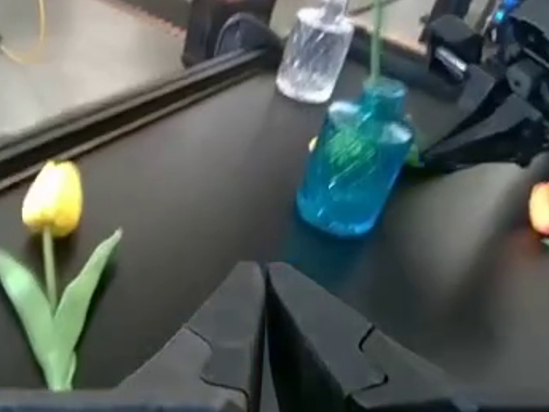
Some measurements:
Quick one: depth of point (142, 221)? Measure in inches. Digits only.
13.6
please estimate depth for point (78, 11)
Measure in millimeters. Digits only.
2847
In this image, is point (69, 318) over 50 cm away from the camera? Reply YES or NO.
NO.
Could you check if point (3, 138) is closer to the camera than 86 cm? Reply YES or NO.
YES.
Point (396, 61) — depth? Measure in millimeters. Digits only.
710
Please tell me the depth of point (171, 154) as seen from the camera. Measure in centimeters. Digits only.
41.7
